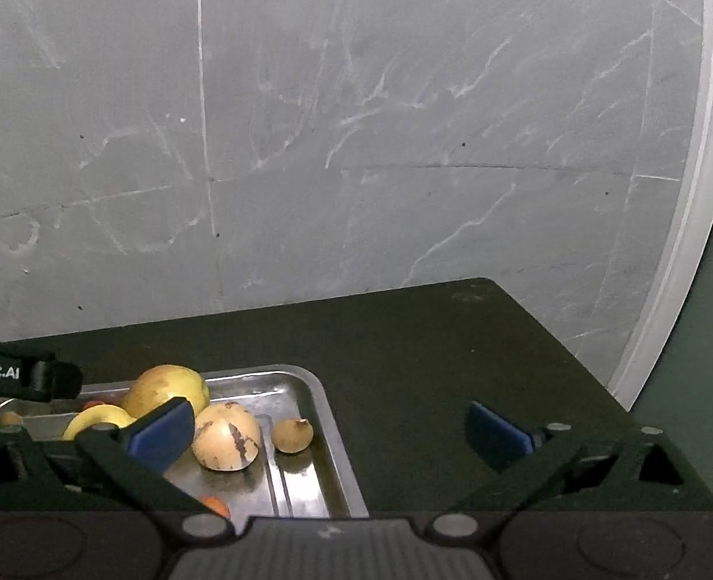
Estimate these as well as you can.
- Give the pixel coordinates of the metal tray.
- (321, 400)
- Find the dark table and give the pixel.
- (413, 348)
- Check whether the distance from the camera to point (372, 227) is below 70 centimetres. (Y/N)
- Y
